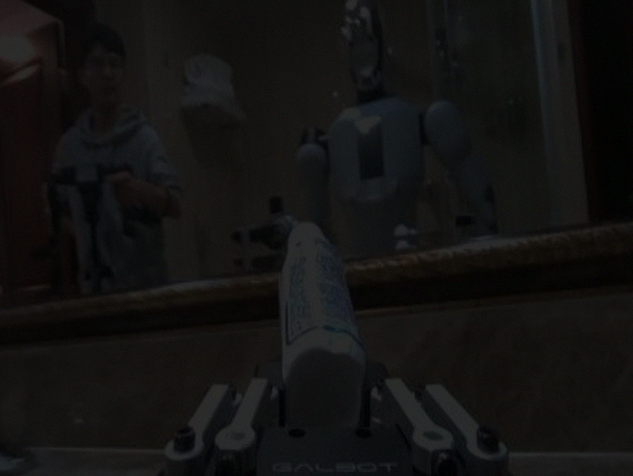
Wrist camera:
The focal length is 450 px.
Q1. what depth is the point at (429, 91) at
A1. approximately 2.34 m

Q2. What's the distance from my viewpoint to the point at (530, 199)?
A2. approximately 2.20 m

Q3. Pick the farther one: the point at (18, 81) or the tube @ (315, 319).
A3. the point at (18, 81)

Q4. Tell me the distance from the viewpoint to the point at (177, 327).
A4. approximately 0.62 m

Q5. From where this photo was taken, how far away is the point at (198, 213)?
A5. approximately 2.30 m

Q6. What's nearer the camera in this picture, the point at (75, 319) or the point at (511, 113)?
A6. the point at (75, 319)

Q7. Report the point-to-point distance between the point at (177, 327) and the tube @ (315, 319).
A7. approximately 0.49 m

